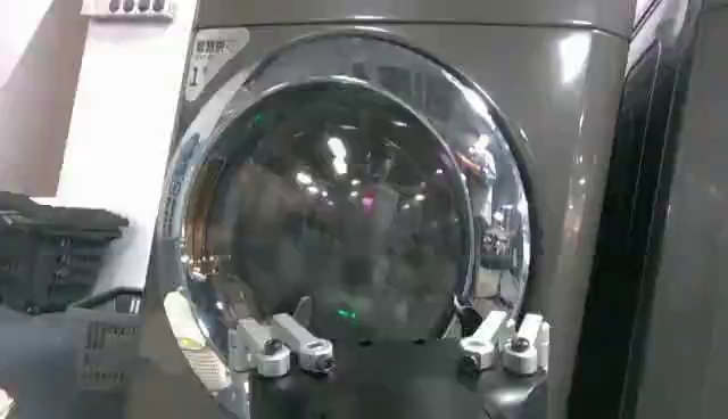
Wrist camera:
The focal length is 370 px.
The door @ x=342, y=205 lies at roughly 526 mm from the camera.
The spot at pixel x=191, y=91 sits 606 mm from the camera.
From the lens, the spot at pixel x=698, y=180 is about 413 mm away.
